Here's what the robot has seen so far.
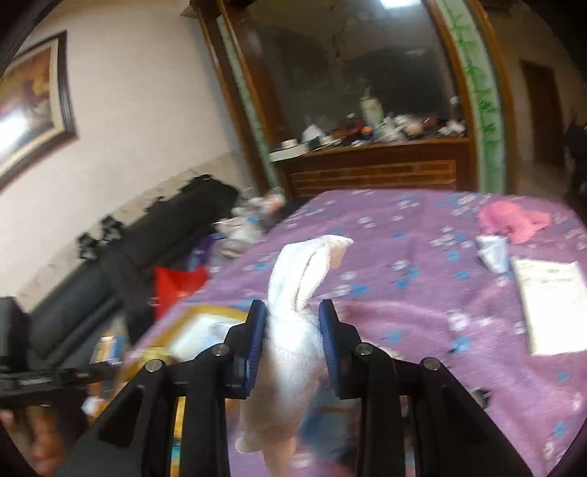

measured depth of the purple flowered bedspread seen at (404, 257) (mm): 371
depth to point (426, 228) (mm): 417
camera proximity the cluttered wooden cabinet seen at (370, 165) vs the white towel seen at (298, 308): white towel
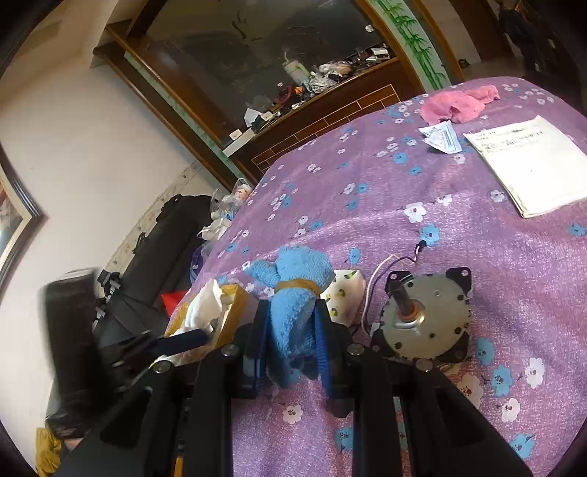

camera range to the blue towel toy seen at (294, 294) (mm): 111
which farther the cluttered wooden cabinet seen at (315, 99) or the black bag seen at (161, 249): black bag
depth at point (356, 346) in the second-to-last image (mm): 78
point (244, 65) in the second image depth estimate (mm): 1061
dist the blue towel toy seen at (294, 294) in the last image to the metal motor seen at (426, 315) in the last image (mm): 79
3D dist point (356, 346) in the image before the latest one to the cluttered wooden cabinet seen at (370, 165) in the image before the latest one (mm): 1186
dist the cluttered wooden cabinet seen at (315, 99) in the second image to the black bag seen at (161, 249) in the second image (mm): 1196
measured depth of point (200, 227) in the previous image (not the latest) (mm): 1286
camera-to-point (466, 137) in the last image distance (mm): 239
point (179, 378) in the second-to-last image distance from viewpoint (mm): 63
